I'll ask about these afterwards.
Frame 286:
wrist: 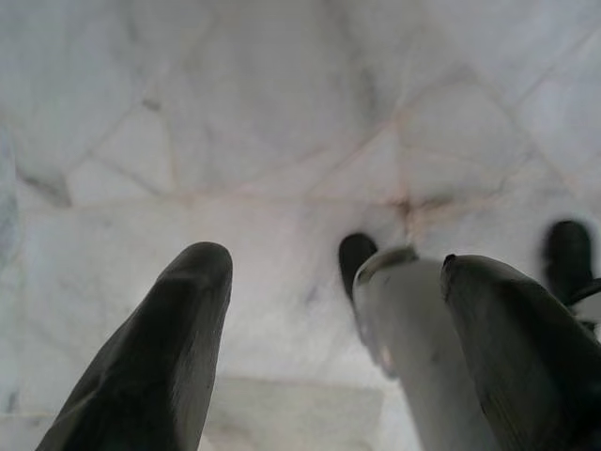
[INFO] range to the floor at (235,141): 635 millimetres.
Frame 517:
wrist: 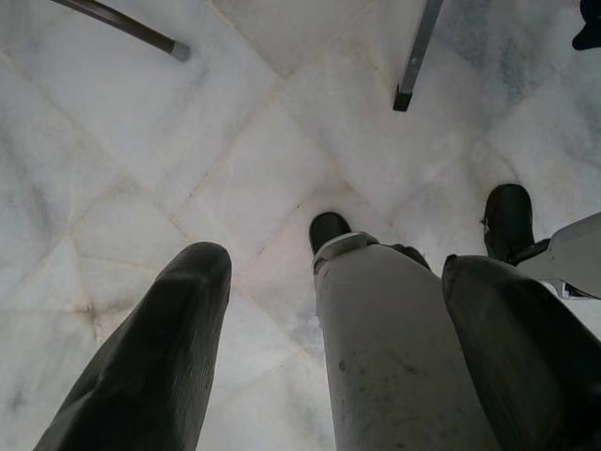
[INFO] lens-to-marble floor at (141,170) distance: 630 millimetres.
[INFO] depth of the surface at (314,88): 607 millimetres.
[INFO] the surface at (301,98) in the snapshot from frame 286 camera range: 625 millimetres.
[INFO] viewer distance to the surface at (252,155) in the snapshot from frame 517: 621 millimetres.
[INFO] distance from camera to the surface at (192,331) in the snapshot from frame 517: 67 millimetres.
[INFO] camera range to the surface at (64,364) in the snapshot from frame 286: 682 millimetres.
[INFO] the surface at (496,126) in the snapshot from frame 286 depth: 610 millimetres.
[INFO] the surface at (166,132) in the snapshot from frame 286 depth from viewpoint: 643 millimetres.
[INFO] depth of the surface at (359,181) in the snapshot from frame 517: 621 millimetres.
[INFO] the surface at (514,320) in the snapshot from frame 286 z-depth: 71 millimetres.
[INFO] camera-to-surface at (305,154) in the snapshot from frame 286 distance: 629 millimetres.
